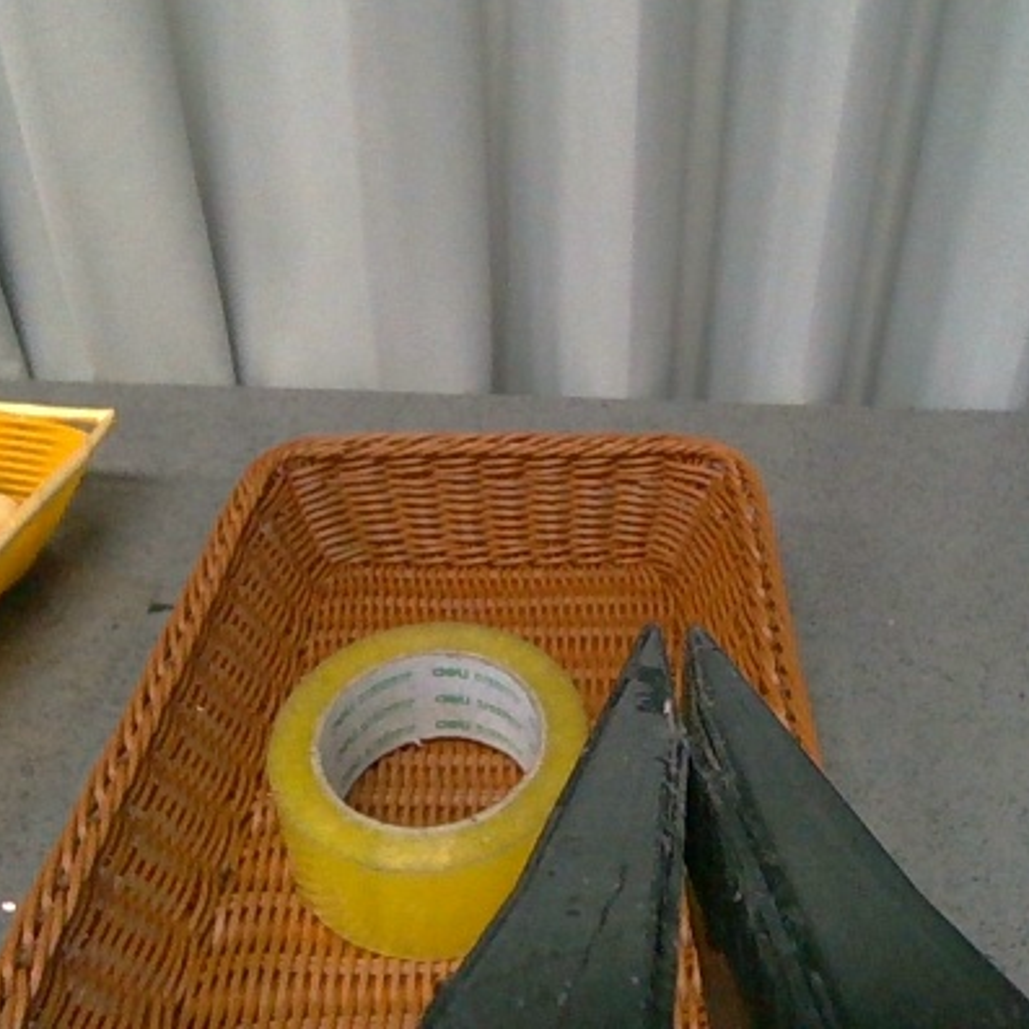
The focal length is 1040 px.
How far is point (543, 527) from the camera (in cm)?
50.7
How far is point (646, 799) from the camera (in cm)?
7.4
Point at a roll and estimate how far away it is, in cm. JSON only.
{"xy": [413, 892], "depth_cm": 31.5}
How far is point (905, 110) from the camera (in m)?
0.612
